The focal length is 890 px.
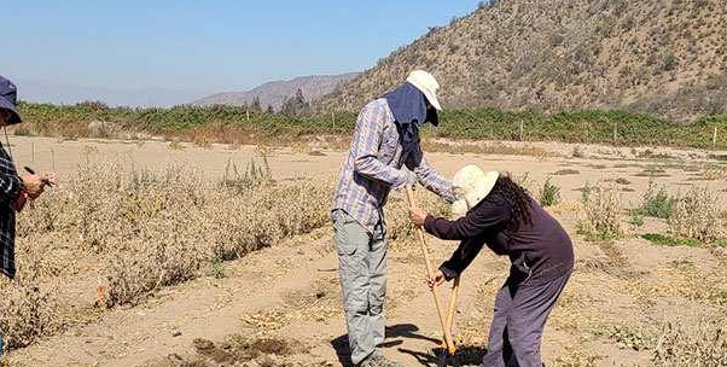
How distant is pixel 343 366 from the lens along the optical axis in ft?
21.4

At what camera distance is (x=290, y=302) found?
845 cm

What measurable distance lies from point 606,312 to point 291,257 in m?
3.95

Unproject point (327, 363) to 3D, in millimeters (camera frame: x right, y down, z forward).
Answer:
(-263, 1336, 6554)

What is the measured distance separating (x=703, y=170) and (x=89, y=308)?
837 inches

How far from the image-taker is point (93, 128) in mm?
38593

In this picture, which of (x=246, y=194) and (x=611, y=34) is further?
(x=611, y=34)

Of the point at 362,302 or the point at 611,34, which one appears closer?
the point at 362,302

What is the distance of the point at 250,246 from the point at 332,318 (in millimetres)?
3313

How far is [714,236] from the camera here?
40.7ft

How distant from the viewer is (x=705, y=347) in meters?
5.57

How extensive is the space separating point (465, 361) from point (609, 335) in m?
1.53

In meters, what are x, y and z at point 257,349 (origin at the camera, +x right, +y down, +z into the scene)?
(-0.80, 1.26, 6.72)

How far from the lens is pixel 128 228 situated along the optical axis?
10.6m

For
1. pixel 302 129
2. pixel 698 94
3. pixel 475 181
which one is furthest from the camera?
pixel 698 94

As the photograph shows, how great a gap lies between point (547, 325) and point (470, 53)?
7220 centimetres

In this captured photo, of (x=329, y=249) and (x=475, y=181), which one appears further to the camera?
(x=329, y=249)

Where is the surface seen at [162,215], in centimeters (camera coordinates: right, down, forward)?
(-249, 40, 1119)

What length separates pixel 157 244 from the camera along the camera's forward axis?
8804 millimetres

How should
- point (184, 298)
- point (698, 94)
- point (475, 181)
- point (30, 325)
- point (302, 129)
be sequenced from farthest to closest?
point (698, 94) > point (302, 129) > point (184, 298) > point (30, 325) > point (475, 181)

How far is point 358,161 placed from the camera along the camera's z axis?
569 centimetres

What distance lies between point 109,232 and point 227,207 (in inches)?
58.0

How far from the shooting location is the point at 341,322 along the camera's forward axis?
25.4 ft
